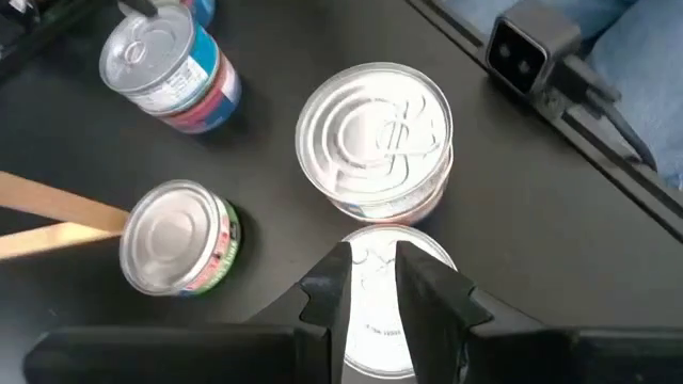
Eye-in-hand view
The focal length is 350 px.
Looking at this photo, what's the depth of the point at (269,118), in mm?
Approximately 308mm.
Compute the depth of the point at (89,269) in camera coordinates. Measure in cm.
Approximately 30.7cm.
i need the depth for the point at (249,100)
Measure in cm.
Approximately 32.1cm.
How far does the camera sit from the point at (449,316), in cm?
Approximately 6.5cm.
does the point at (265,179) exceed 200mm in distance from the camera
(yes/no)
Yes.
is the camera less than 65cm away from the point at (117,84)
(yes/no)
Yes.
